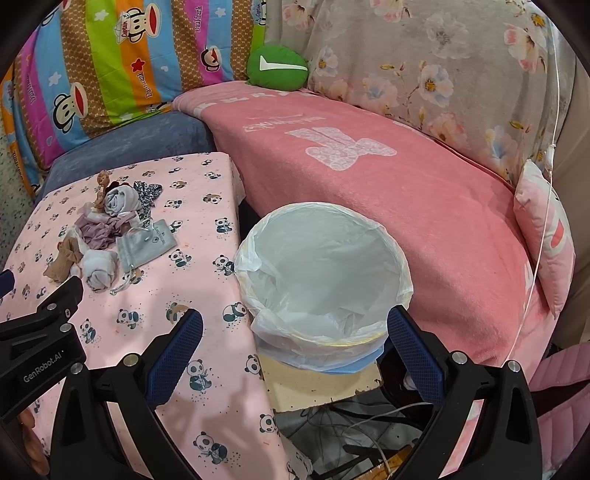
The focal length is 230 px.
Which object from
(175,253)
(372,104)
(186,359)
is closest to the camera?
(186,359)

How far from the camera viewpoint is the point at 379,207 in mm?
360

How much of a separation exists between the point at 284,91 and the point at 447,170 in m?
0.836

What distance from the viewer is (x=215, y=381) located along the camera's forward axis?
19.3 centimetres

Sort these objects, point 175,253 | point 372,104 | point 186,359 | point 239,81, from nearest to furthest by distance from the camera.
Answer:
point 186,359 < point 175,253 < point 372,104 < point 239,81

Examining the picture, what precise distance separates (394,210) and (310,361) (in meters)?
0.275

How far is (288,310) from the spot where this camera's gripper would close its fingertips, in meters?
0.355

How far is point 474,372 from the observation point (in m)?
0.053

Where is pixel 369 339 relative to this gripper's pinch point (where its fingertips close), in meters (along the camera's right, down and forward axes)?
(0.080, 0.064, 0.102)

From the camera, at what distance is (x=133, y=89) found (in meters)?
0.624

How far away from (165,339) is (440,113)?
3.274ft

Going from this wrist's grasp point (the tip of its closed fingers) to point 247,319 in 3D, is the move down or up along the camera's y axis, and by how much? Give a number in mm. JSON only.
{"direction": "down", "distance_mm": 45}

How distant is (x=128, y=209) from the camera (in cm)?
29.3

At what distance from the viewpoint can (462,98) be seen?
525 mm

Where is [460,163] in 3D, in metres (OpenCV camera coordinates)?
(0.557, -0.288, 0.591)

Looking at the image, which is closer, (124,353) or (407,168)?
(124,353)

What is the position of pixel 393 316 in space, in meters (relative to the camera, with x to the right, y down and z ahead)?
(0.047, 0.033, 0.101)

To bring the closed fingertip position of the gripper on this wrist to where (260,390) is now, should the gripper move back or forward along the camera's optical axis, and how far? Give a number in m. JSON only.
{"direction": "forward", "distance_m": 0.067}

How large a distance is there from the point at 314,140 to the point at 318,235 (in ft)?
0.832

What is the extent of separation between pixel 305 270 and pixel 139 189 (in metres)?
0.370

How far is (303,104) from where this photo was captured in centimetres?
77.8

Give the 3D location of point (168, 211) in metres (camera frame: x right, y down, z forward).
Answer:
(-0.223, -0.064, 0.352)

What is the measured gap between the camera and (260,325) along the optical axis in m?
0.231

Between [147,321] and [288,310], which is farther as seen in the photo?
[288,310]

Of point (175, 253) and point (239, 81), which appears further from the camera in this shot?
point (239, 81)

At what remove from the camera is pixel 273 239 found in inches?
14.70

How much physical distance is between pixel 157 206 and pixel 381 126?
74.8 cm
